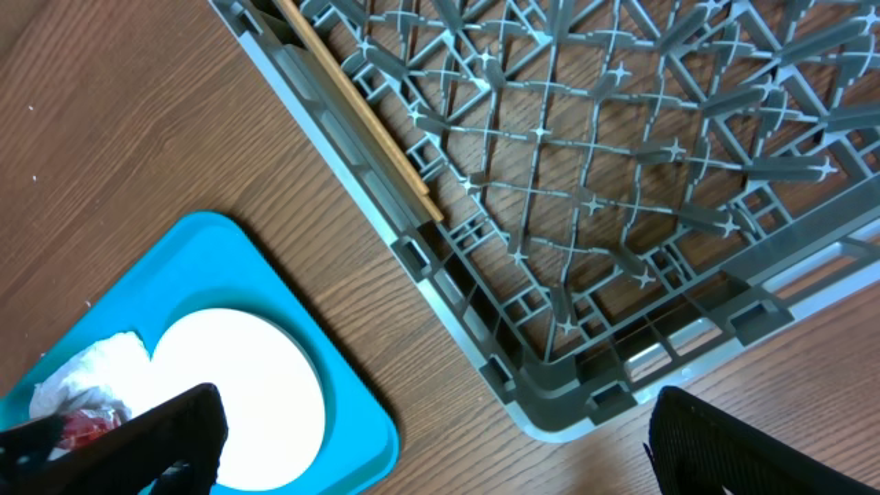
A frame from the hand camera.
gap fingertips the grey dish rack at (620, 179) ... 11.4 inches
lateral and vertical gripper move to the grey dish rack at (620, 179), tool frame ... 5.4 inches to the right, 0.9 inches down
